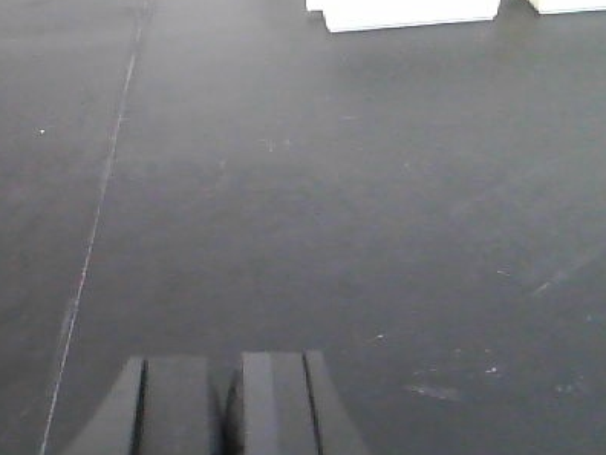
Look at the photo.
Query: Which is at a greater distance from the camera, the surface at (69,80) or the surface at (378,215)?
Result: Looks like the surface at (69,80).
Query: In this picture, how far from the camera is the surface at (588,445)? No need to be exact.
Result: I'd estimate 11 inches.
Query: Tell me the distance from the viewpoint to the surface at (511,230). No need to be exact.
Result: That's 15 inches.
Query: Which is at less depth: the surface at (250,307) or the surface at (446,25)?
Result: The surface at (250,307) sits closer.
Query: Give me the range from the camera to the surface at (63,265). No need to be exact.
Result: The camera is 14 inches from the surface at (63,265).
